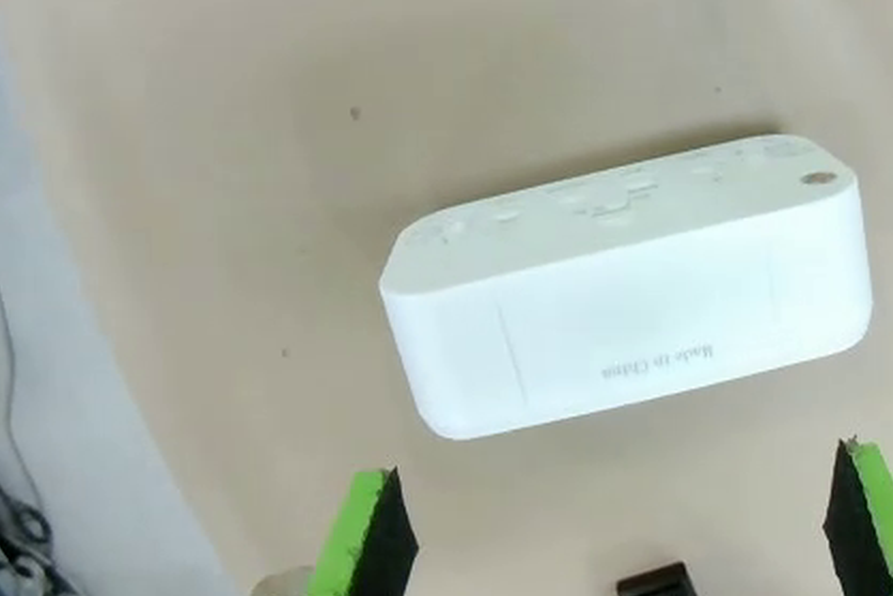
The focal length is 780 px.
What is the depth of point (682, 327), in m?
0.20
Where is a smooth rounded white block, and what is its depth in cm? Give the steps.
Pixel: (631, 287)
Opposite edges: (396, 340), (863, 228)
Size in the image = sqrt((863 - 396)**2 + (340 - 228)**2) = 480 px
Real size ~ 12.9 cm
Depth = focal length * real size / size in the image = 780 * 12.9 / 480 = 21.0 cm
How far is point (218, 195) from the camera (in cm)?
25.7
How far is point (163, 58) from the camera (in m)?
0.24
